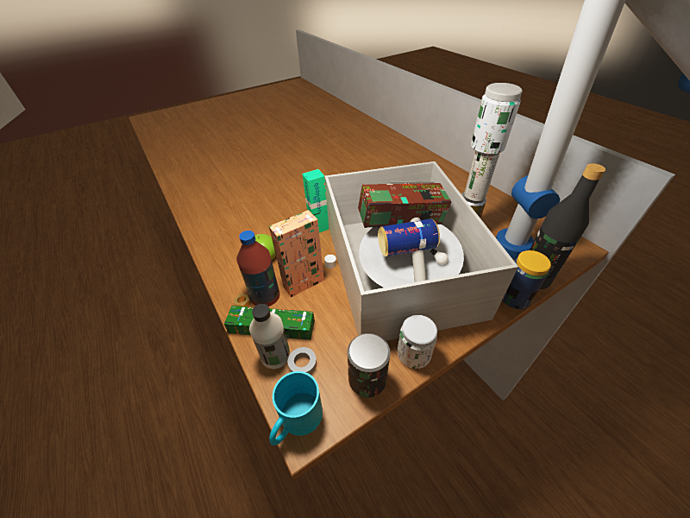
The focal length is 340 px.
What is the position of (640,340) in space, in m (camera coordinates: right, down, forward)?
(1.525, 0.421, 1.739)

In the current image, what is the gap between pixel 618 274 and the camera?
2060 mm

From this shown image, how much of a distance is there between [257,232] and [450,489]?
122.3cm

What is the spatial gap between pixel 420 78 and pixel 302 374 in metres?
1.09

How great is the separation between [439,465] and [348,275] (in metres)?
1.09

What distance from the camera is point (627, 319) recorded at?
72.00 inches

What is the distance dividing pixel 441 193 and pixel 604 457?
4.585ft

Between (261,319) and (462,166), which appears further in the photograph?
(462,166)

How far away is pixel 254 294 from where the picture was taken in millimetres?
756

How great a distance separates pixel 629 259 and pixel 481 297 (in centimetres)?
212.8

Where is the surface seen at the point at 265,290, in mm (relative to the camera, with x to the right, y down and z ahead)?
(-177, 70, 748)

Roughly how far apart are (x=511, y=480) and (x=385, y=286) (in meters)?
1.16

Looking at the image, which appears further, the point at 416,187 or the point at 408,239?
the point at 416,187

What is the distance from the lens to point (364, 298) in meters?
0.60

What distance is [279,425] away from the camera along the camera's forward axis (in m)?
0.53

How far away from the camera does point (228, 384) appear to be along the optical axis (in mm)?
1631

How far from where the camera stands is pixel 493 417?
149.2 cm

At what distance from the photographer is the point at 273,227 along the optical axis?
687mm

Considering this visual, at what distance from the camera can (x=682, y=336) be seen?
1.75 metres

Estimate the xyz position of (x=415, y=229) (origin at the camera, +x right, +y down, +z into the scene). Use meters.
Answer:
(0.149, -0.063, 0.714)
